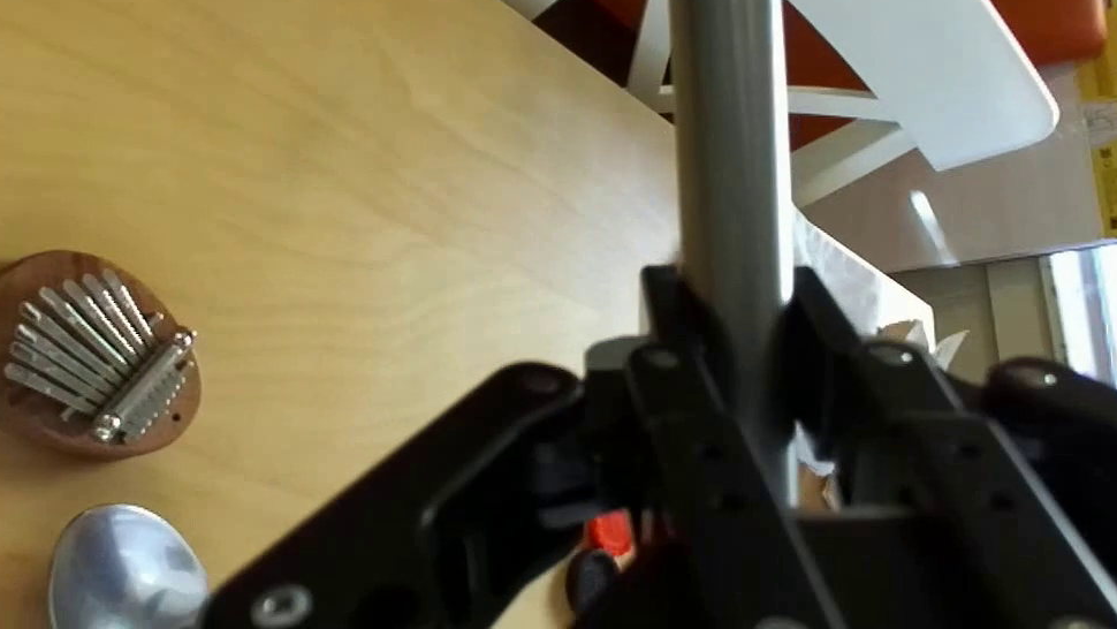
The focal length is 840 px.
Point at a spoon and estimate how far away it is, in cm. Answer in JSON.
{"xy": [128, 578], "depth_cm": 23.6}
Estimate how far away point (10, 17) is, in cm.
26.2
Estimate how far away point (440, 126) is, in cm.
38.8
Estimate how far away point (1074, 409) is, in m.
0.112
